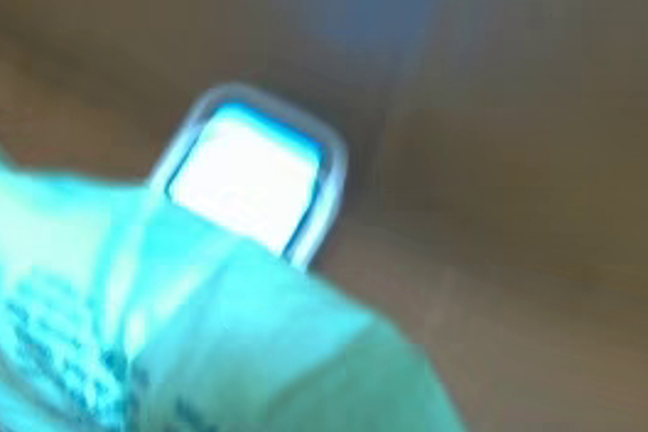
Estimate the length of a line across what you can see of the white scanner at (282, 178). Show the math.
Actual size ≈ 9.0 cm
Edge pixels: (181, 128), (339, 207)
Size in the image = √((339 - 181)² + (207 - 128)²) = 177 px
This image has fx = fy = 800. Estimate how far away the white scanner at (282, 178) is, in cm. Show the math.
Depth = focal length × actual size / size in the image = 800 × 9.0 / 177 = 40.7 cm
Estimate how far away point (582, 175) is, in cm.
43.7
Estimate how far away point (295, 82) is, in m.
0.47
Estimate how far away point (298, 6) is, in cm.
41.7
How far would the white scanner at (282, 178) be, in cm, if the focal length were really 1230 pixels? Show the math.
Depth = focal length × actual size / size in the image = 1230 × 9.0 / 177 = 62.5 cm
